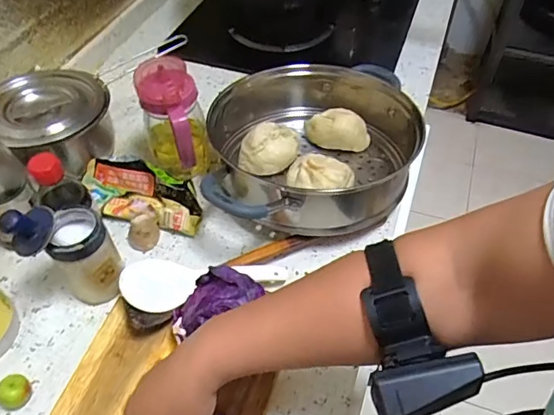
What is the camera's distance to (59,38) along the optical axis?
79.9 cm

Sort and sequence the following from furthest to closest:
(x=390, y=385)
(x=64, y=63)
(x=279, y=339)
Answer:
(x=64, y=63) > (x=279, y=339) > (x=390, y=385)

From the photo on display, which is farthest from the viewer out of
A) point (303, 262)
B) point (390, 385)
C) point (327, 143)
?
point (327, 143)

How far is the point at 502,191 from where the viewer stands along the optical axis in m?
1.974

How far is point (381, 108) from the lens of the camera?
0.722m

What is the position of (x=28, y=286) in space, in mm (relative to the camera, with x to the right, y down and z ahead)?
(-309, 98, 583)

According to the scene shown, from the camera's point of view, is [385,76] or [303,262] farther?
[385,76]

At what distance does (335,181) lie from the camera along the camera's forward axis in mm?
600

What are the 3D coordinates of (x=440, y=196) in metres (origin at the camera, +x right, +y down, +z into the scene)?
(0.686, -0.046, 1.973)

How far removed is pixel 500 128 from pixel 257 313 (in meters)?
2.170

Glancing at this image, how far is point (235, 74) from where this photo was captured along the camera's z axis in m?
0.873

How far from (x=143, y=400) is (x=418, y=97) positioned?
71.5cm

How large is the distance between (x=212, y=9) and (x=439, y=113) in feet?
5.368

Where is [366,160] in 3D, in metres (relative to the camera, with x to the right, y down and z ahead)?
(0.136, -0.072, 0.717)

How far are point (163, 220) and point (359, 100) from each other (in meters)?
0.371

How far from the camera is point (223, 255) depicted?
61.2 cm

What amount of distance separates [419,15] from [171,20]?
552 millimetres

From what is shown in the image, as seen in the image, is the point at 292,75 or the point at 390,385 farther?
the point at 292,75

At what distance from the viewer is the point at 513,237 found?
0.269 m

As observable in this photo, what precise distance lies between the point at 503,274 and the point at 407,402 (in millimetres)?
98

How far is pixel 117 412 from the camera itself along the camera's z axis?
466 mm

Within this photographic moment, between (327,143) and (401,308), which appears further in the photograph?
(327,143)

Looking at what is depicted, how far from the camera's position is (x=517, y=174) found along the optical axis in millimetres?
1932
